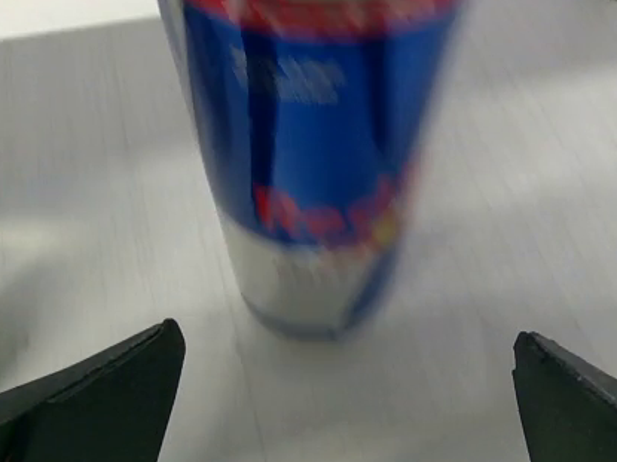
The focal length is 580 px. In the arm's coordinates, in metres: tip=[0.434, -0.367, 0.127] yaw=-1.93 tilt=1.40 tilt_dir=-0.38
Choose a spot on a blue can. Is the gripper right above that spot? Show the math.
Blue can: pixel (309, 23)
Where the gripper would land: (337, 389)
Error right in the picture ≈ -0.012 m
Error up in the picture ≈ 0.008 m
Picture right, in the arm's axes = (cos(yaw), sin(yaw)) = (cos(-1.93), sin(-1.93)) = (-0.352, -0.936)
Picture up, in the arm's axes = (-sin(yaw), cos(yaw)) = (0.936, -0.352)
Move = error right × picture right + error up × picture up = -0.012 × (-0.352, -0.936) + 0.008 × (0.936, -0.352) = (0.012, 0.008) m
Goal = tip + move = (0.434, -0.367) + (0.012, 0.008) = (0.446, -0.359) m
Length of the move = √(0.012² + 0.008²) = 0.014 m
Lined up (within 0.02 m)? 0.014 < 0.02, so yes
